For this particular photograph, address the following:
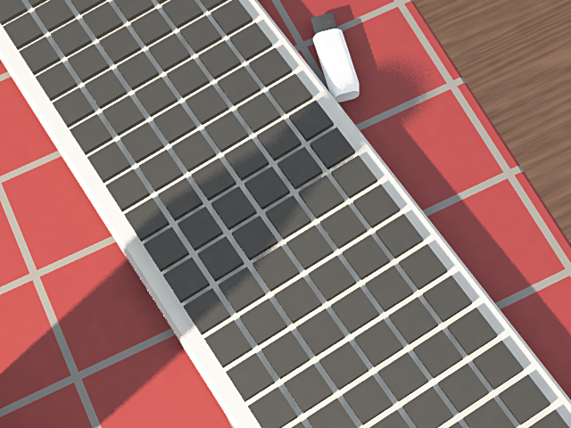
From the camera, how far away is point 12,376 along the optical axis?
1.770ft

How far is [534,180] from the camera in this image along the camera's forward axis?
1304 millimetres

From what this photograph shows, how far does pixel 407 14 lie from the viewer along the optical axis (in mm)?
608

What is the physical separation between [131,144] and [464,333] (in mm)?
188

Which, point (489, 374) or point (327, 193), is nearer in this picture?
point (489, 374)

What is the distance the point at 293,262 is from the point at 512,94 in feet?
2.874

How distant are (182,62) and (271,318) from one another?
0.150 meters

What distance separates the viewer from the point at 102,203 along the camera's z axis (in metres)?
0.559

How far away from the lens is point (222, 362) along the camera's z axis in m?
0.517

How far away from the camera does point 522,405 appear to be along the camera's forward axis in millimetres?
499

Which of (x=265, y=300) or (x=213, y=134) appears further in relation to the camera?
(x=213, y=134)

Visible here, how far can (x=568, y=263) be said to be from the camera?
1.780ft

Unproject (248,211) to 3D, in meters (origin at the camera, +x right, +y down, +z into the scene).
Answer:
(-0.018, -0.001, 0.548)

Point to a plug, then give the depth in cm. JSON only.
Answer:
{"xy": [335, 58], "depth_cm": 58.9}

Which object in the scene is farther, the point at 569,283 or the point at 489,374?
the point at 569,283

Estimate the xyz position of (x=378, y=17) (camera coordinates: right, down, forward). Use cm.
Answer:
(5.0, -10.5, 60.9)

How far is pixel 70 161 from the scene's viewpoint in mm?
571

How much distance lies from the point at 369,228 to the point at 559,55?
35.39 inches
